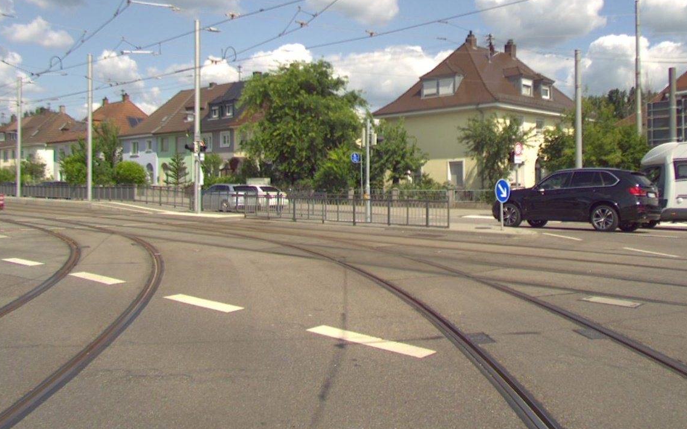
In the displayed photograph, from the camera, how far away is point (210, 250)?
42.1 ft

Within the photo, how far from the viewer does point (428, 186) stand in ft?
114

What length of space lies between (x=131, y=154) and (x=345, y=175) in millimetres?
35408

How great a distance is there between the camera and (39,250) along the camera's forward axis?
13.3 m

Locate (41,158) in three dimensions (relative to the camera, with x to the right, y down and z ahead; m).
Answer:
(-39.93, -7.22, 81.62)

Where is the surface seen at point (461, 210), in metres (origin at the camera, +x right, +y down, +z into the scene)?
(6.67, -0.20, 33.73)

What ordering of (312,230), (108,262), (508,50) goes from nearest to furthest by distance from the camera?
(108,262), (312,230), (508,50)

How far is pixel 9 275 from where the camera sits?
9.61m

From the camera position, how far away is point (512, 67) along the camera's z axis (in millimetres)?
42879

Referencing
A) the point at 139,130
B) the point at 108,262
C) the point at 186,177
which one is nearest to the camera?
the point at 108,262

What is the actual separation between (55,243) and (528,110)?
30029mm

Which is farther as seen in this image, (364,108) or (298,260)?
(364,108)

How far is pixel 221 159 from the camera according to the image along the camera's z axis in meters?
54.1

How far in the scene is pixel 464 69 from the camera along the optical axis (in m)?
39.3

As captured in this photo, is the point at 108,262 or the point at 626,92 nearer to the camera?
the point at 108,262

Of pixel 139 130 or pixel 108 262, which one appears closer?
pixel 108 262

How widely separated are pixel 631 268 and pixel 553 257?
6.13 ft

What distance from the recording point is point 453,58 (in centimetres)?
4088

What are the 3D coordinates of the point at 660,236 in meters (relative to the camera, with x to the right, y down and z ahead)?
(7.69, 0.52, 14.37)

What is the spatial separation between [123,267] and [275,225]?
32.4 ft

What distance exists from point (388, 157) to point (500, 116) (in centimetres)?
736

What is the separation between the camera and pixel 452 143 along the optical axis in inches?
1497

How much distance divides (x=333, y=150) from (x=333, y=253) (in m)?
29.3
